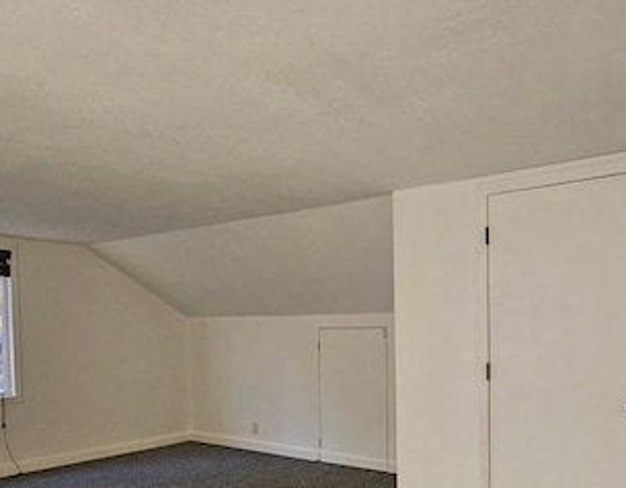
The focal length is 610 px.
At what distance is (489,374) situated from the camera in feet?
10.6

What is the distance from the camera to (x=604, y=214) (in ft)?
9.70

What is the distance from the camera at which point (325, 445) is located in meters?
5.51

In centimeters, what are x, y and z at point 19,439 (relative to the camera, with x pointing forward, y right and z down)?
(536, -256, 175)

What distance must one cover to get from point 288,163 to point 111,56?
128 cm

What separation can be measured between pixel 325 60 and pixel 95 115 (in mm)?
1053

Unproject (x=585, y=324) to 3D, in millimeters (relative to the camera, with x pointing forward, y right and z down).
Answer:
(2949, 1375, 412)

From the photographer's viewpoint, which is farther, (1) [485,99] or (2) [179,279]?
(2) [179,279]

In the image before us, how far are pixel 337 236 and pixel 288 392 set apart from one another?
6.85 ft

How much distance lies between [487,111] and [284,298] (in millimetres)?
3481

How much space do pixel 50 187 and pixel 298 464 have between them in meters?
3.15

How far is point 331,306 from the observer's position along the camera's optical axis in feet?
18.0

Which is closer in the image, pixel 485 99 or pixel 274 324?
pixel 485 99

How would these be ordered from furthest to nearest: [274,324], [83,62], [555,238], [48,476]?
[274,324] > [48,476] > [555,238] > [83,62]

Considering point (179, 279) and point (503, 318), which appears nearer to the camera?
point (503, 318)

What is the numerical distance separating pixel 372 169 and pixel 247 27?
1527mm

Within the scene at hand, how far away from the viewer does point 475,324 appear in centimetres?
331

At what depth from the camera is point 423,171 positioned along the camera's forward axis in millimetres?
3304

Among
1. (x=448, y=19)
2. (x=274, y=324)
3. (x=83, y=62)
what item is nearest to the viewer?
(x=448, y=19)

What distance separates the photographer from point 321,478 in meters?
4.84

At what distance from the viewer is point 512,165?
3.15 m

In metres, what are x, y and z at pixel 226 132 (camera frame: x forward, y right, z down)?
(2.78, -0.36, -0.45)

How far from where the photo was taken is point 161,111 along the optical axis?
2.55 meters
